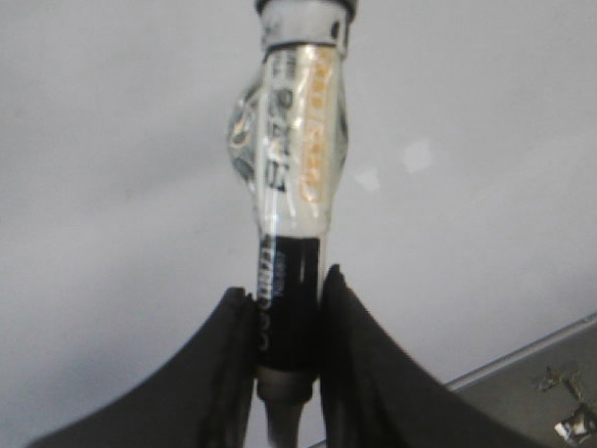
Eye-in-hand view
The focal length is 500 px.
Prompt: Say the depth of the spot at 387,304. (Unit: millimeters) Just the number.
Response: 346

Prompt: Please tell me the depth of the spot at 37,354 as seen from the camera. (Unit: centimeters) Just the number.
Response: 27.7

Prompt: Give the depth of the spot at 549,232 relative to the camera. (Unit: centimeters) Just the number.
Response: 35.7

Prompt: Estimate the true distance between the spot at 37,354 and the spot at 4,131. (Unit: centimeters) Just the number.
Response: 12.9

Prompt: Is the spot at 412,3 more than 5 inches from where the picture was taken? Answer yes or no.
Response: yes

